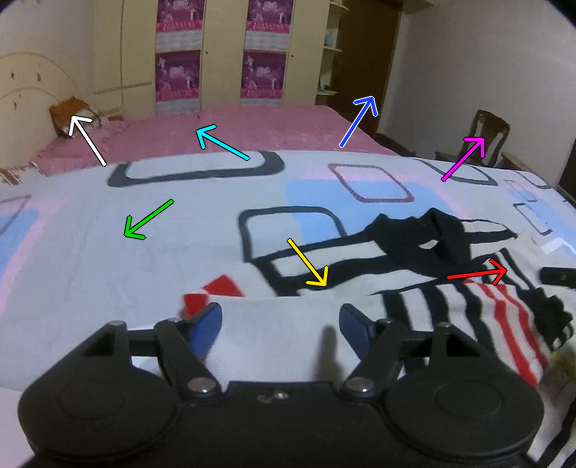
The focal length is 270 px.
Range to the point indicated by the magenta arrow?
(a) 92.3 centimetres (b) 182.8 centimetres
b

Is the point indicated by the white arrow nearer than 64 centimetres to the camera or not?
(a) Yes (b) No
b

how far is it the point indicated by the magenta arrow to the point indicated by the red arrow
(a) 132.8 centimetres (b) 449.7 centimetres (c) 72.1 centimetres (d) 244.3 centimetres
d

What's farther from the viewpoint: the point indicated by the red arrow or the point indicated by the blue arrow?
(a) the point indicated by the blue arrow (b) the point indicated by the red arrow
a

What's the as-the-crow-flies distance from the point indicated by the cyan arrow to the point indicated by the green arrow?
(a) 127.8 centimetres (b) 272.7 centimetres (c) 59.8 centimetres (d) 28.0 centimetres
a

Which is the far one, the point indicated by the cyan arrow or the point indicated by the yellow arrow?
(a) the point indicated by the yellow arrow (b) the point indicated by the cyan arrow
b

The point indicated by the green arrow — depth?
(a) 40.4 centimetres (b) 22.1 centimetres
b

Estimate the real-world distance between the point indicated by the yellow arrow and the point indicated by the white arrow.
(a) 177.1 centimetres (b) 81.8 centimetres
a

